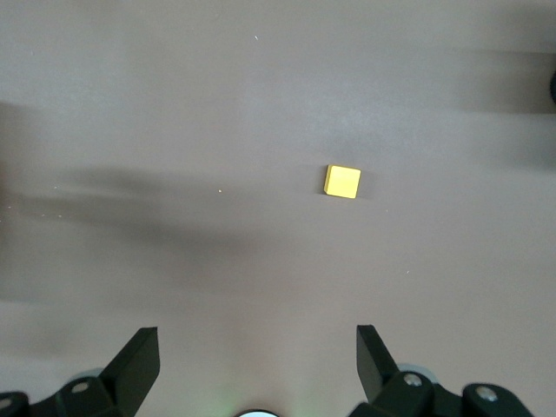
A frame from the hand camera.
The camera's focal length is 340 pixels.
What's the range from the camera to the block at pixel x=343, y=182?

573 millimeters from the camera.

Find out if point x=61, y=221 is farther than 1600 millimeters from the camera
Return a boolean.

False

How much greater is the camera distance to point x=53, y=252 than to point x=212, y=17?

The gap is 91 millimeters.

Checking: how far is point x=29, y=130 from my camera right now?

615 millimeters from the camera.

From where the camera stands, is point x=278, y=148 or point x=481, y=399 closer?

Point x=481, y=399 is the nearer one.

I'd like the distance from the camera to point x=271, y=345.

That's 688 millimeters.

